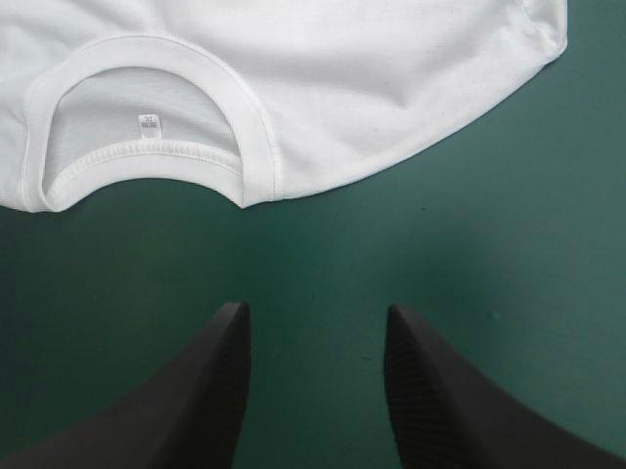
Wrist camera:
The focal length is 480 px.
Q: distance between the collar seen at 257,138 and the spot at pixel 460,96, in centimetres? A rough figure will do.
12 centimetres
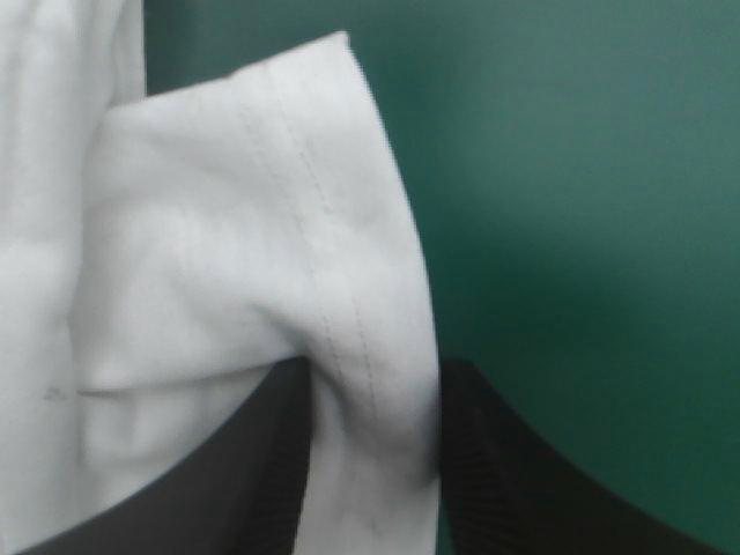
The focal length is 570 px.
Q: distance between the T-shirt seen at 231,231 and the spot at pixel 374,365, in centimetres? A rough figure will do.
3 centimetres
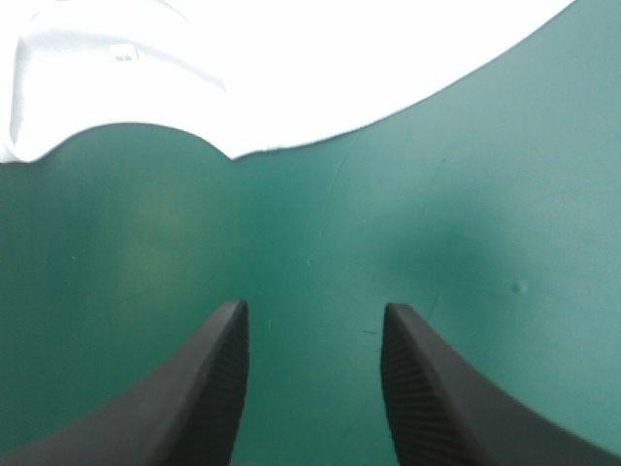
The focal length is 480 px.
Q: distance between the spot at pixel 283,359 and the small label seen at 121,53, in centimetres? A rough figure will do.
20 centimetres
